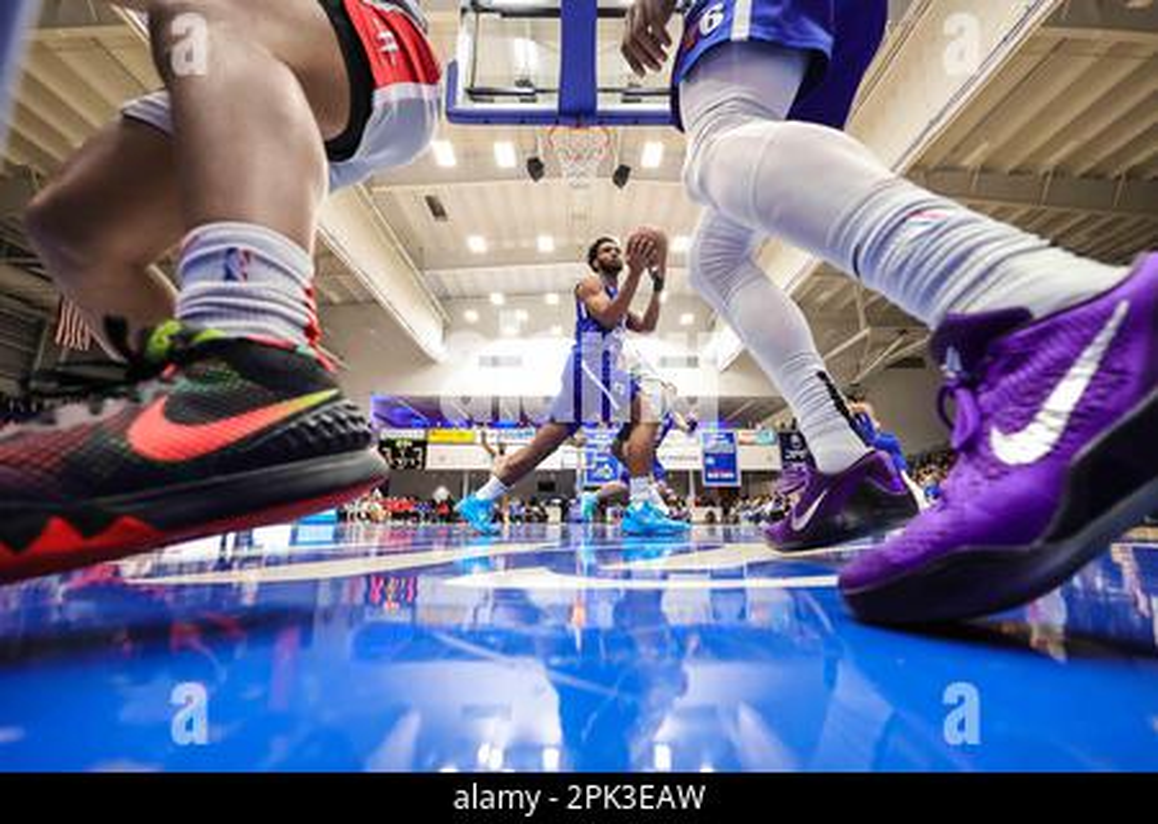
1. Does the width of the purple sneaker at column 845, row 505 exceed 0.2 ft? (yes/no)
yes
